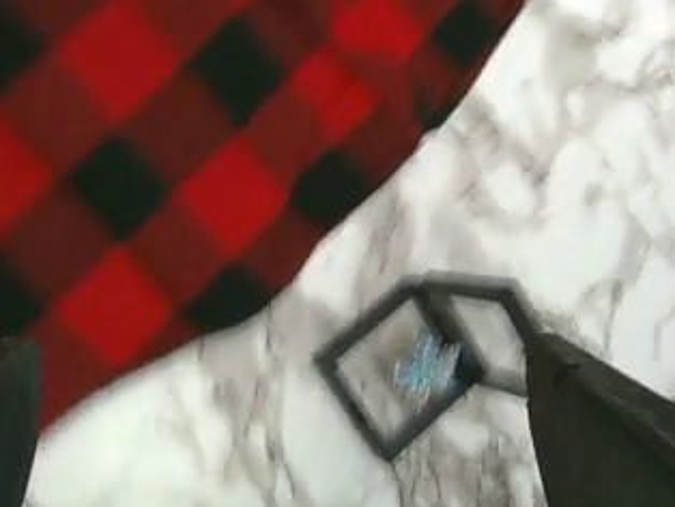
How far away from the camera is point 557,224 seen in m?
0.48

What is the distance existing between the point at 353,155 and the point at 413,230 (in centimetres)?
5.4

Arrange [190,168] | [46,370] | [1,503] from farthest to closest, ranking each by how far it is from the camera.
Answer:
[190,168] → [46,370] → [1,503]

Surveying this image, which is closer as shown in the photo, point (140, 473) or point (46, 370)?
point (46, 370)

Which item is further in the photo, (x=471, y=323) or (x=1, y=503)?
(x=471, y=323)

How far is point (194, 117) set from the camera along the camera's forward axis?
379 millimetres

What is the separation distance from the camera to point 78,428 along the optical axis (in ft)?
1.21

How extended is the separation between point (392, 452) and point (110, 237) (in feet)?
0.58

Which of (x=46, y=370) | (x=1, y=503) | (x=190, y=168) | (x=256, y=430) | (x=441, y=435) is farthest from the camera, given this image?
(x=441, y=435)

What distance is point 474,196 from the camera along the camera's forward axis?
454mm

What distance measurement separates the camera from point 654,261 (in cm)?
51.4

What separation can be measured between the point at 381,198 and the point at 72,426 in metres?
0.18

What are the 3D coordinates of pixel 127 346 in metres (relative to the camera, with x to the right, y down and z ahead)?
(-0.092, 0.041, 0.369)

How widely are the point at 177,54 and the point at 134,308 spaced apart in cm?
11.4

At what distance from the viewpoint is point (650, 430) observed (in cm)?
9.8

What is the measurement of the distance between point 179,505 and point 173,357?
0.07 meters

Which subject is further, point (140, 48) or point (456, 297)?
point (456, 297)

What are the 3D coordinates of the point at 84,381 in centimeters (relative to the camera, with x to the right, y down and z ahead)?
(-10.9, 5.5, 36.0)

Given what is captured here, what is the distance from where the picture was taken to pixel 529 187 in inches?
18.50

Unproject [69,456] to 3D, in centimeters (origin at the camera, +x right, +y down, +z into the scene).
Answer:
(-11.7, 8.9, 36.7)

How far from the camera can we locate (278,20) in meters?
0.40

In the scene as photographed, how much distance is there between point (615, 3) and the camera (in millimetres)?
491

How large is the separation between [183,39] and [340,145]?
0.294 feet
